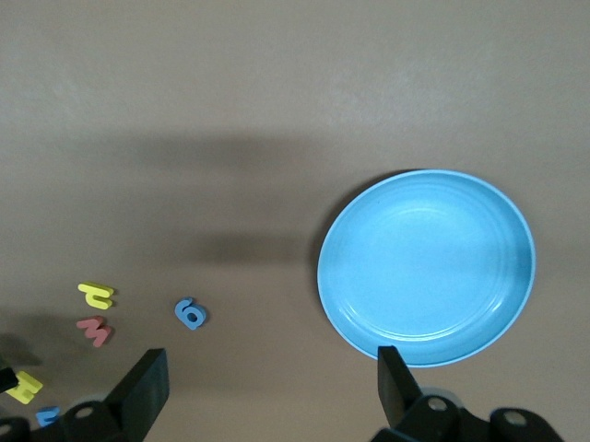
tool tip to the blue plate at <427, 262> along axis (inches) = 7.1
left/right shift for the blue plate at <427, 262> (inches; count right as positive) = +5.5
